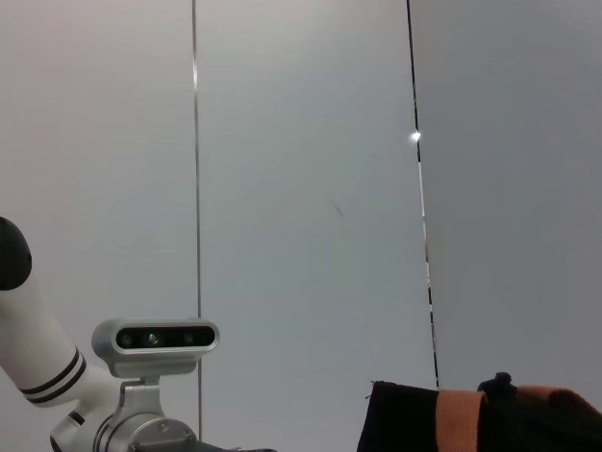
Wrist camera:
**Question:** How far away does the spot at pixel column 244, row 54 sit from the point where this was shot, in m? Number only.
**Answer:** 0.907

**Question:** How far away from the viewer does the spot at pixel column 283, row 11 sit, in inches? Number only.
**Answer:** 37.0

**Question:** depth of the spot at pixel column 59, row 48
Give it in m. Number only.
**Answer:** 0.808

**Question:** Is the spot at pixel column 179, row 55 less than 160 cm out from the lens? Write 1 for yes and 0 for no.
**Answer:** 1

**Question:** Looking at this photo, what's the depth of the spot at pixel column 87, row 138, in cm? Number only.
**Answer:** 80.7

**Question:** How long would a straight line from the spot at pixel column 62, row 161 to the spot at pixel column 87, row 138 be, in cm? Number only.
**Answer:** 4.4

